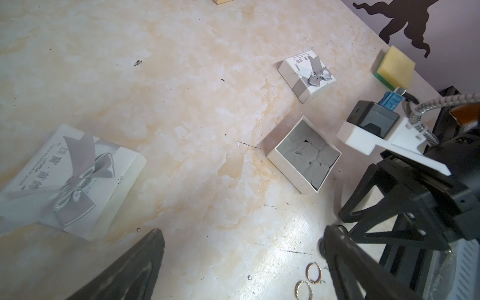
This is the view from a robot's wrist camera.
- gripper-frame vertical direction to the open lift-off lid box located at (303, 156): down
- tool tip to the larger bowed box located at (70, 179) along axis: 4.9 centimetres
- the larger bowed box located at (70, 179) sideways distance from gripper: 14.2 centimetres to the left
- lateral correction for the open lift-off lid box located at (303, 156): 8.2 centimetres to the right
